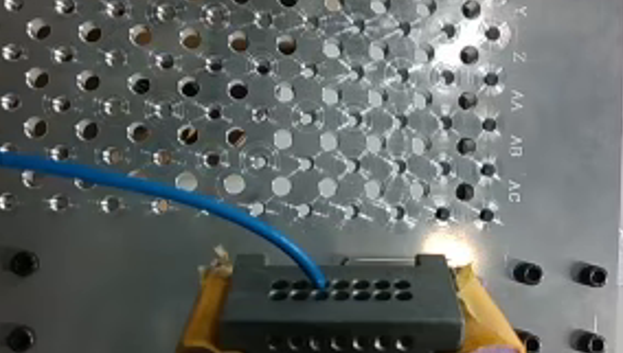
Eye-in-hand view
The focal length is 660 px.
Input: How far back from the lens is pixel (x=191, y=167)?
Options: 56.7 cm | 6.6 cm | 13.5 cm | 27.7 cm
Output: 27.7 cm
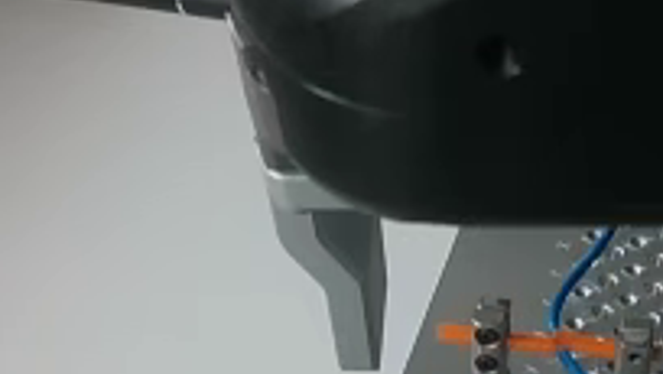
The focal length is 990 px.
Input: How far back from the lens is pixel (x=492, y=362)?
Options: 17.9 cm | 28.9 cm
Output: 17.9 cm
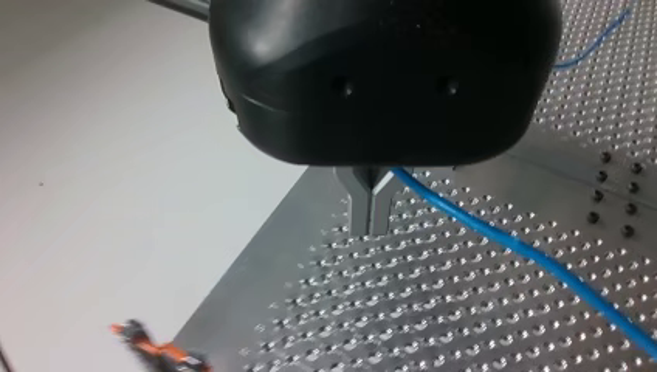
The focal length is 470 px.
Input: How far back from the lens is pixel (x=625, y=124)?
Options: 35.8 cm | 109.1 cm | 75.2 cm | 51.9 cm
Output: 51.9 cm
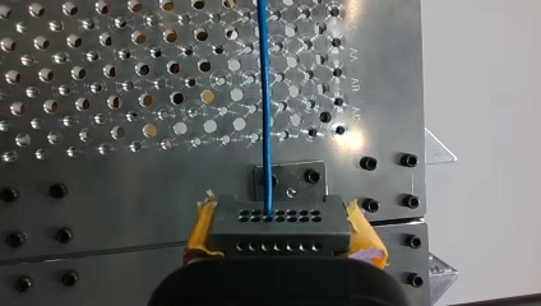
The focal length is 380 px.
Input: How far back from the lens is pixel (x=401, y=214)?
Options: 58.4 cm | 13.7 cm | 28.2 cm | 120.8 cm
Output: 28.2 cm
